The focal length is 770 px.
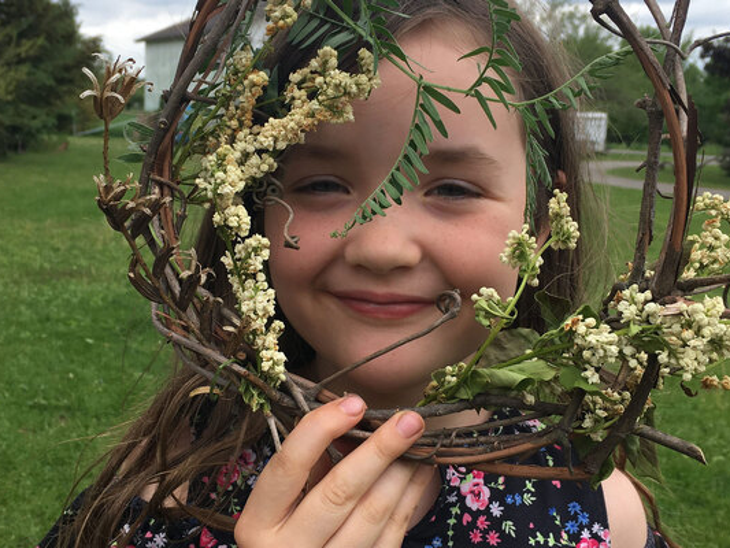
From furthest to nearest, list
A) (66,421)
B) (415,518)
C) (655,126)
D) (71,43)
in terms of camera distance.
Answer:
(71,43) → (66,421) → (415,518) → (655,126)

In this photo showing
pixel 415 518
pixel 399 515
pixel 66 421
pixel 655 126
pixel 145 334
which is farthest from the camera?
pixel 145 334

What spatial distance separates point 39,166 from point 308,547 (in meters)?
25.1

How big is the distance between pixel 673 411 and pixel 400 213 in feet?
16.5

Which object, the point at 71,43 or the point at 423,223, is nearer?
the point at 423,223

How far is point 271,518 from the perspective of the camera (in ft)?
3.66

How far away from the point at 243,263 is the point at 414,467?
39 centimetres

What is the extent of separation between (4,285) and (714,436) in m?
6.94

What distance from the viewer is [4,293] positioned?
784 cm

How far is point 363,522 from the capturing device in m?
1.11

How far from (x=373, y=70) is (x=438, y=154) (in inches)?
9.2

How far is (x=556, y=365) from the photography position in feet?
3.34

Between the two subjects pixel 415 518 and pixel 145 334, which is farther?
pixel 145 334

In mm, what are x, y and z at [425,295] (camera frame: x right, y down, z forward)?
(106, 37, 1358)

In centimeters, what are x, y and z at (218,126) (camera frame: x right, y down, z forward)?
(-22, -22, 116)

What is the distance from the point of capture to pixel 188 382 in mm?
1700

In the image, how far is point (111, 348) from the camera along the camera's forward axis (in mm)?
6275

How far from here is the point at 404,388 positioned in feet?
4.82

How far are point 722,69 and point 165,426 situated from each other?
2402 centimetres

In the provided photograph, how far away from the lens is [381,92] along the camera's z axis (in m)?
1.28

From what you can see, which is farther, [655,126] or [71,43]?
[71,43]

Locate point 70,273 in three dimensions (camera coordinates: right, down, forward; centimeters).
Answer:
(-343, -1, 892)

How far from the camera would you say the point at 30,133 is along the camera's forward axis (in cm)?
2581
